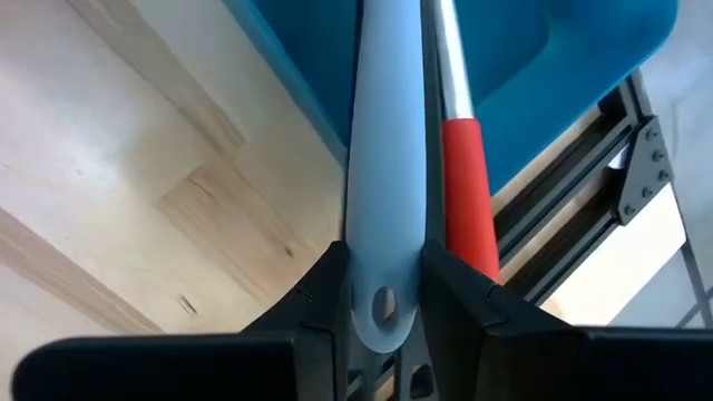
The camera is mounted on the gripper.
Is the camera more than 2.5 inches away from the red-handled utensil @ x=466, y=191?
yes
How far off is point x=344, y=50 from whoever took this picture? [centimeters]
19 centimeters
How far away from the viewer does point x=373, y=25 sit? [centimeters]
10 centimeters
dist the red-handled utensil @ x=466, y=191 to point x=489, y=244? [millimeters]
23 millimeters
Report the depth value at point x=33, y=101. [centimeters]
15 centimeters
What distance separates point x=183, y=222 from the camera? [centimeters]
19 centimeters
